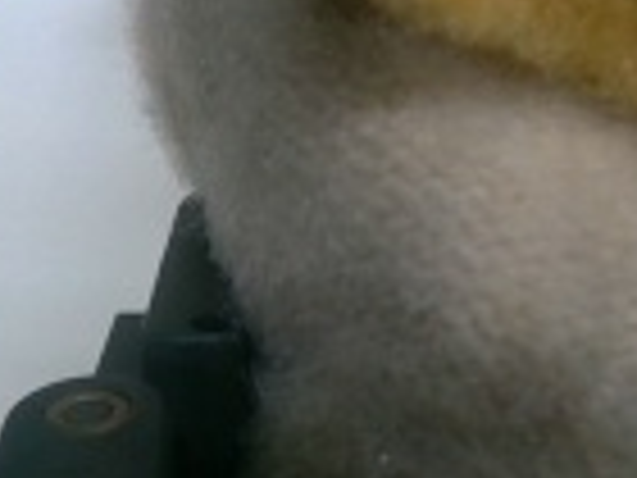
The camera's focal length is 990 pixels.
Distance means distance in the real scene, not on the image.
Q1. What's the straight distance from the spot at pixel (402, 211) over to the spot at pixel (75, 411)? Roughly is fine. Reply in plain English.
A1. About 0.03 m.

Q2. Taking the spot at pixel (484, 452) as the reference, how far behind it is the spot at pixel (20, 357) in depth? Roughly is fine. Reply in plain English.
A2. Something like 0.14 m.

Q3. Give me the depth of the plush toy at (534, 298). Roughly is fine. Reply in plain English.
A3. Close to 0.06 m.

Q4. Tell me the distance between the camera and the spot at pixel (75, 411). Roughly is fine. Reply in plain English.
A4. Roughly 0.08 m.

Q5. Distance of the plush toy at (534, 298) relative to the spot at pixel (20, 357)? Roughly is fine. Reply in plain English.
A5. Close to 0.16 m.

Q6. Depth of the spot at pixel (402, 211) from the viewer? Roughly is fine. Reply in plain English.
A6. The spot at pixel (402, 211) sits about 0.06 m away.

